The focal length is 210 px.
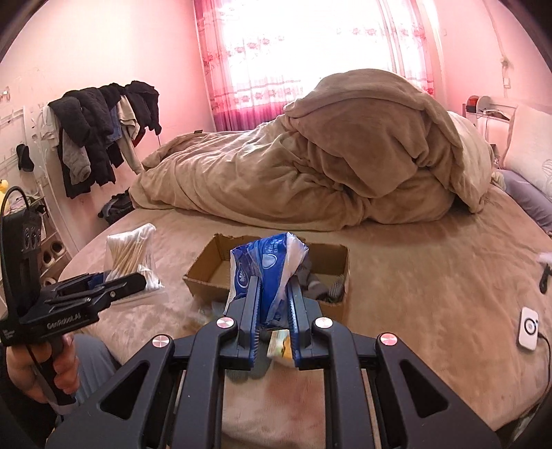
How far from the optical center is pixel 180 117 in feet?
7.51

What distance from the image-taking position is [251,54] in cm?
217.1

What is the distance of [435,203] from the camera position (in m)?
0.44

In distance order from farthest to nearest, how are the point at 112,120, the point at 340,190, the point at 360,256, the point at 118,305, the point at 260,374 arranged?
1. the point at 112,120
2. the point at 340,190
3. the point at 360,256
4. the point at 260,374
5. the point at 118,305

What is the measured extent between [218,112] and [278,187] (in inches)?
113.84

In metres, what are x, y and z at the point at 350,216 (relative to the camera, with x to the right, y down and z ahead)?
(0.186, -0.023, 0.487)

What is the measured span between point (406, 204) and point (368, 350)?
0.50 metres

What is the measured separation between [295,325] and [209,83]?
342.2 centimetres

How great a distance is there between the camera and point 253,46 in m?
2.10

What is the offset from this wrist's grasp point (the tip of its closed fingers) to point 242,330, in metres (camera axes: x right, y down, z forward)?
(-0.012, 0.002, -0.057)

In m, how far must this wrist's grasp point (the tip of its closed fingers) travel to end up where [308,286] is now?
0.21

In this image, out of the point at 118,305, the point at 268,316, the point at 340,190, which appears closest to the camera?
the point at 268,316

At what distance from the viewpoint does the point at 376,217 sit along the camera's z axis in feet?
1.59

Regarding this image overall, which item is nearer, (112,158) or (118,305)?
(118,305)

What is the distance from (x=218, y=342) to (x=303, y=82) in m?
2.90

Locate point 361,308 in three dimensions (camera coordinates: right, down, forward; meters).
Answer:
(0.140, 0.131, 0.300)

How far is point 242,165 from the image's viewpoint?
550 millimetres

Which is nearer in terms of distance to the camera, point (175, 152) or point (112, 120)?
point (175, 152)

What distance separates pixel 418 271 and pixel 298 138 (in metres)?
0.43

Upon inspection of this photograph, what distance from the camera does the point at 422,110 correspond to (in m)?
0.29

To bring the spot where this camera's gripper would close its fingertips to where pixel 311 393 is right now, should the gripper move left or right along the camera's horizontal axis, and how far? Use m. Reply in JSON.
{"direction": "right", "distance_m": 0.047}

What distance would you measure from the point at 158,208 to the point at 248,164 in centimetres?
48.0

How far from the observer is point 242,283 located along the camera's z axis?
0.14 meters

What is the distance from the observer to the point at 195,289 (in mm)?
323

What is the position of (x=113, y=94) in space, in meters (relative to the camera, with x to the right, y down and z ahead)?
(-1.282, -1.060, 1.092)

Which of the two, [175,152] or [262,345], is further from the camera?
[175,152]

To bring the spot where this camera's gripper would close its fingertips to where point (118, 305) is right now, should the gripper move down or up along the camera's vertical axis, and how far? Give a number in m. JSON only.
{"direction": "down", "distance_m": 0.051}
